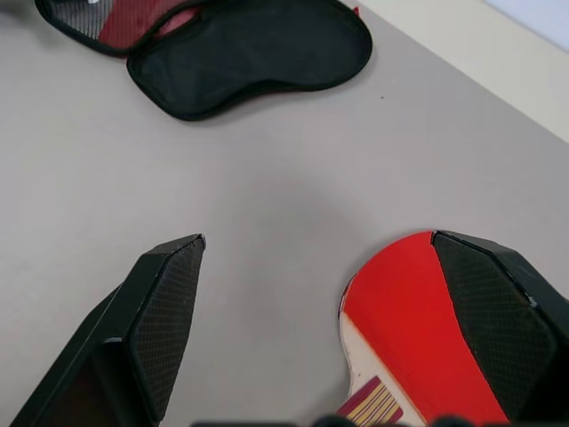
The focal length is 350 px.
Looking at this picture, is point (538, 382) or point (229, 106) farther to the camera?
point (229, 106)

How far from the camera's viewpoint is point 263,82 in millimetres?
320

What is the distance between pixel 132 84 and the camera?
0.983 ft

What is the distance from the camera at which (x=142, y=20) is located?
0.32 meters

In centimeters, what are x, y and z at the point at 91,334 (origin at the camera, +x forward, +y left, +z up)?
(6.0, 3.3, -2.1)

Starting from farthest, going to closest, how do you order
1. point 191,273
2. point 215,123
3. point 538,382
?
1. point 215,123
2. point 191,273
3. point 538,382

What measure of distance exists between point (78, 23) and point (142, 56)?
0.07m

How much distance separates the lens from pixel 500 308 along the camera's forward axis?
72 millimetres

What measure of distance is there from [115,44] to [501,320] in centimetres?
34.6

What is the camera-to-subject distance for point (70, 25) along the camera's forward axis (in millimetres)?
308

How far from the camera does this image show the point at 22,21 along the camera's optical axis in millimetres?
308

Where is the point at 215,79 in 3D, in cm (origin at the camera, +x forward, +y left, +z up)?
(31.6, 5.9, 12.1)

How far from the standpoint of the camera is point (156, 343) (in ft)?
0.22

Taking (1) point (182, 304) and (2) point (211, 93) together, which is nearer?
(1) point (182, 304)

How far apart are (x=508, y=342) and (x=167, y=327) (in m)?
0.07

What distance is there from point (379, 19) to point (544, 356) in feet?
1.46

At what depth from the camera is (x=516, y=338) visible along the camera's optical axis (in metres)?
0.07

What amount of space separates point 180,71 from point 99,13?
94 mm

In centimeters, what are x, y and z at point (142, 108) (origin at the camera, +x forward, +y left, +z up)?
(29.0, 11.5, 8.7)

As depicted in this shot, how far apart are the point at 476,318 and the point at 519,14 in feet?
1.80

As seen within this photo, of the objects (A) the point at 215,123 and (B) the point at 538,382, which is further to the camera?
(A) the point at 215,123

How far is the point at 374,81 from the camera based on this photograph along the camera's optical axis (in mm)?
361

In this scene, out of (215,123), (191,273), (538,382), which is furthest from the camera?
(215,123)
